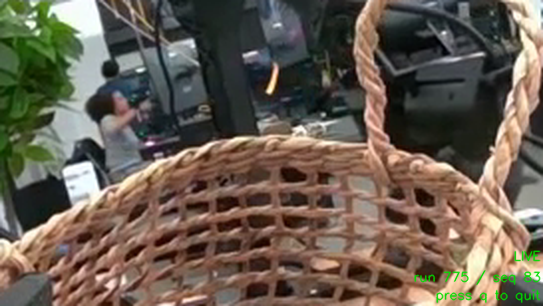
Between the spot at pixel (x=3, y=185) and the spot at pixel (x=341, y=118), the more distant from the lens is the spot at pixel (x=341, y=118).
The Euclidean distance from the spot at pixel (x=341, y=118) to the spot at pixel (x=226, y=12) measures 75.8 cm.
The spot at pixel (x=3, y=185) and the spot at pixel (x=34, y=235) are 30.4 cm apart.
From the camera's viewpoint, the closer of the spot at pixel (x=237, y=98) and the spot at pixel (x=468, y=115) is the spot at pixel (x=468, y=115).
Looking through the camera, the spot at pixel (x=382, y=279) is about 47.4 cm away.
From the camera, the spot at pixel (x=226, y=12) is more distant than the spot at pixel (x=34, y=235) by 34.6 cm.
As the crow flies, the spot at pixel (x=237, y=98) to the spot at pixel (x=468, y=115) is 31.2 cm.
